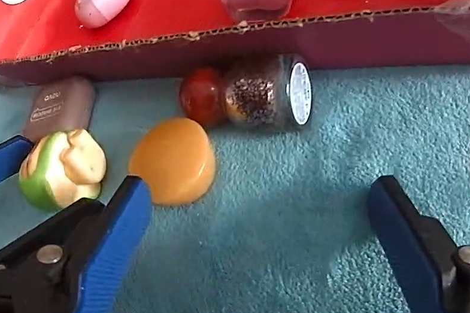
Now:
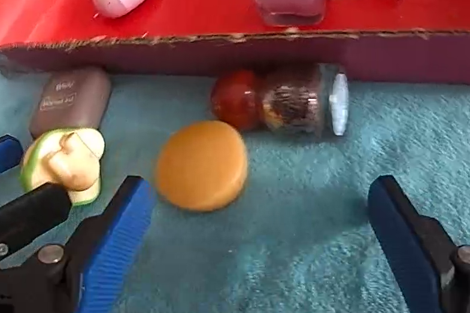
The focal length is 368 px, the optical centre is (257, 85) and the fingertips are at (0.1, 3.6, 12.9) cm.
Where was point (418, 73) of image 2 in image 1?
[379, 56]
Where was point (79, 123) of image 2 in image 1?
[68, 129]
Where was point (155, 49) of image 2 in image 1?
[122, 53]
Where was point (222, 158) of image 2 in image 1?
[190, 154]
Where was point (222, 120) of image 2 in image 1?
[189, 117]
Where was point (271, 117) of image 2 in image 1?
[233, 111]
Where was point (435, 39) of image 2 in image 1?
[383, 19]
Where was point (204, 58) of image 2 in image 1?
[172, 59]
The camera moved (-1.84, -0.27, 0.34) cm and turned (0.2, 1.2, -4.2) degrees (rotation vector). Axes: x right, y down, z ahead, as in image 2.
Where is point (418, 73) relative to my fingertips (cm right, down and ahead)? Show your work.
In image 1: (379, 56)
Lens distortion: too large to triangulate
Estimated depth ≈ 13.7 cm
Right of the camera ≈ 6.5 cm
Down from the camera ≈ -0.5 cm
Offset = (right, down, depth) - fingertips = (6.5, -0.5, 13.7) - (0.1, 3.6, 12.9) = (6.4, -4.1, 0.8) cm
Would the fingertips close on that exact spot? no
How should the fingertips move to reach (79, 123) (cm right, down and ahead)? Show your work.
In image 1: (68, 129)
Lens distortion: too large to triangulate
Estimated depth ≈ 17.3 cm
Right of the camera ≈ -9.2 cm
Down from the camera ≈ 1.9 cm
Offset = (right, down, depth) - fingertips = (-9.2, 1.9, 17.3) - (0.1, 3.6, 12.9) = (-9.3, -1.7, 4.4) cm
Would the fingertips close on that exact spot? no
